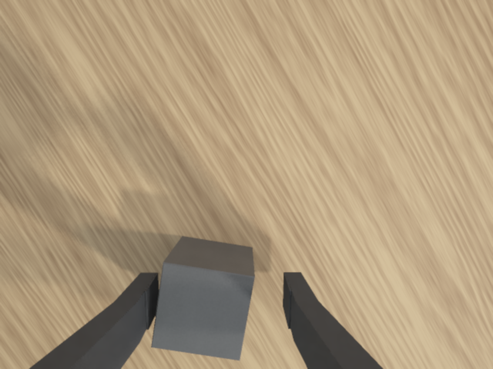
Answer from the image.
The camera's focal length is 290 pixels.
Are my finger tips less than 7 cm off from the spot at pixel (269, 14)? Write 1 for yes and 0 for no.
0
how far left or right do the fingers have to go to be in line with the cube
Give it in centimeters. Number only. Use signs: + is right.
-0.6
fingers -> the spot at pixel (492, 221): lateral, vertical, depth? Give it in centimeters. Number only. Use signs: + is right and up and forward.
[15.4, 3.1, 1.8]
